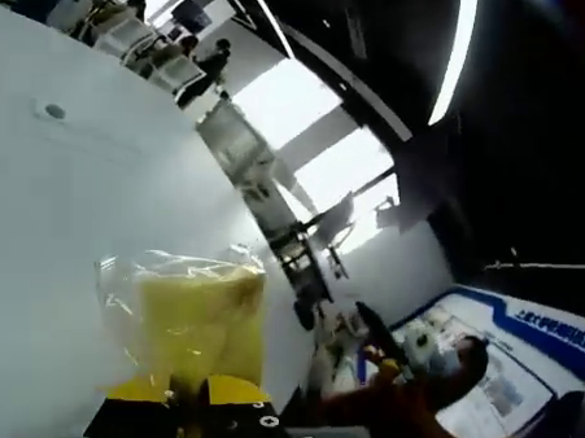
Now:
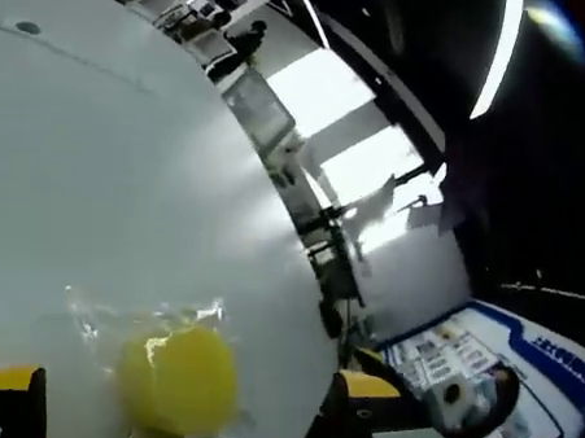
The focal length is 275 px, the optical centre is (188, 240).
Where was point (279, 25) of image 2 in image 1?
[244, 39]
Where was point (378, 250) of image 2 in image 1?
[355, 251]
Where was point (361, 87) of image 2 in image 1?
[328, 93]
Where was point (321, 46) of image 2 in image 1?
[286, 56]
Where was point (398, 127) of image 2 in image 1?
[367, 129]
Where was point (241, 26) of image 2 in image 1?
[207, 45]
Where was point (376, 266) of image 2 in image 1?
[353, 266]
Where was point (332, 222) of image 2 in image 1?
[301, 235]
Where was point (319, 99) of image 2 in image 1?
[287, 109]
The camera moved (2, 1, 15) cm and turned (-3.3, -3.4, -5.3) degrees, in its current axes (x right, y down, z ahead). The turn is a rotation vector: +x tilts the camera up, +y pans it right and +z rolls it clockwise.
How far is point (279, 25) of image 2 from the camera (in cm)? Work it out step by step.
Match in image 1: (244, 39)
Lens distortion: too large to triangulate
Estimated depth: about 307.1 cm
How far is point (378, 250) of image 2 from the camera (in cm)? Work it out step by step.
Match in image 1: (355, 251)
Lens distortion: too large to triangulate
Estimated depth: about 240.6 cm
